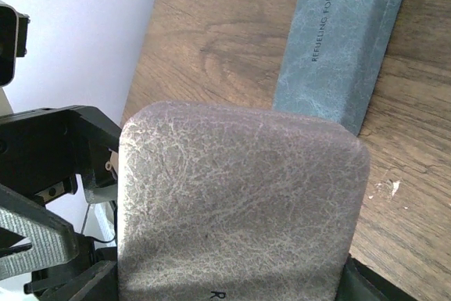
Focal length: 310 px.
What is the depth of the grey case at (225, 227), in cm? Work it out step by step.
Real size ≈ 6.5 cm
Opposite edges: (118, 227), (354, 227)
Size in the image = 354 - 118 = 236 px
Depth = focal length × real size / size in the image = 310 × 6.5 / 236 = 8.5 cm
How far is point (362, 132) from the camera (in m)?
0.223
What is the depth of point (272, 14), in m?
0.304
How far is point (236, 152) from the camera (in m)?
0.078
